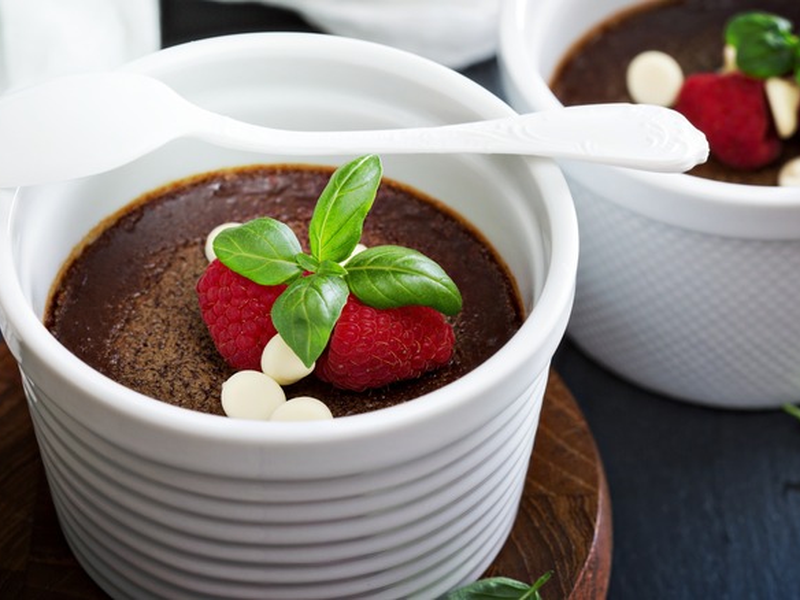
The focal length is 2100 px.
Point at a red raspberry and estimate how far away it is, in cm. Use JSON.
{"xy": [384, 345], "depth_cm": 31.8}
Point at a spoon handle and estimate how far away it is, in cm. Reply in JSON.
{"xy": [506, 137], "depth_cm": 33.4}
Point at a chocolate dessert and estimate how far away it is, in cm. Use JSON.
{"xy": [169, 260], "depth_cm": 35.1}
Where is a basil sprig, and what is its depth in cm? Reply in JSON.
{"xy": [332, 265], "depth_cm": 31.9}
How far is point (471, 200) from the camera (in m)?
0.358
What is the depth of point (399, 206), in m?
0.365
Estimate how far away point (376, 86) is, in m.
0.354
